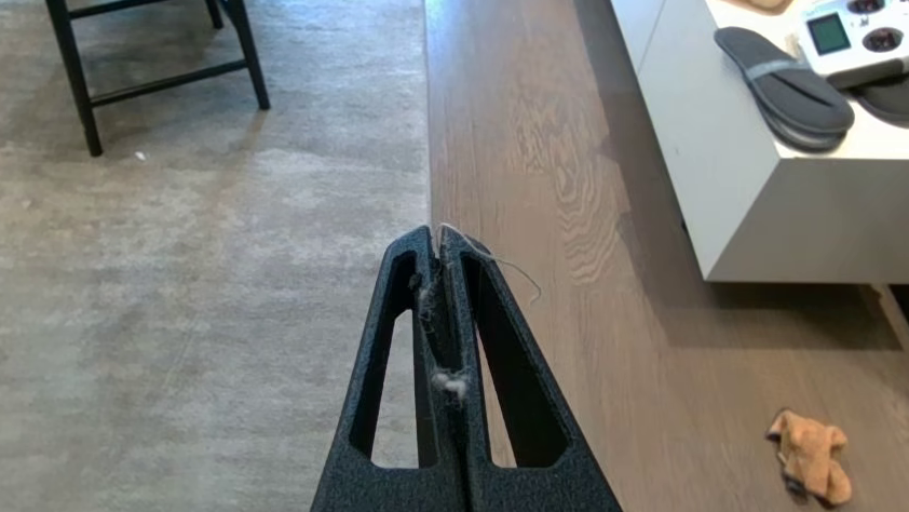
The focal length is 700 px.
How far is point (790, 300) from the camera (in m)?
1.347
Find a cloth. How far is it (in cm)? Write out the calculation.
Pixel: (811, 455)
Edge pixels: (799, 492), (824, 422)
Size in the image = √((824 - 799)² + (492 - 422)²) = 74 px
Actual size ≈ 12.0 cm
Distance = focal length · actual size / size in the image = 700 · 12.0 / 74 = 113.5 cm
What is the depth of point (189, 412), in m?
1.199
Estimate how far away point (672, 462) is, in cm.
114.6
